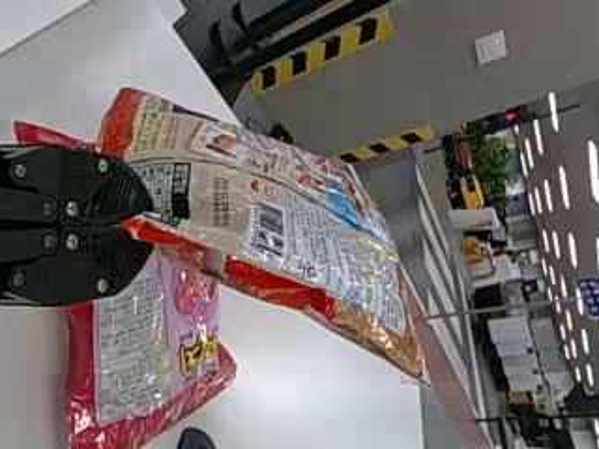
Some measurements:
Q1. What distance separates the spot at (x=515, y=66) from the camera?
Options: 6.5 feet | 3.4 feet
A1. 6.5 feet

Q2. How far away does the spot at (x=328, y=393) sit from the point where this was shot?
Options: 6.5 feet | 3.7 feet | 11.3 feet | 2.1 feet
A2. 2.1 feet

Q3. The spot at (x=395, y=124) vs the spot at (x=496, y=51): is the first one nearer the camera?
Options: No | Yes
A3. No

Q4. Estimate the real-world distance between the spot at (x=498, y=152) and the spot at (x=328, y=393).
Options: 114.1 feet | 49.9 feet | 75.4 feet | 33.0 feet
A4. 33.0 feet

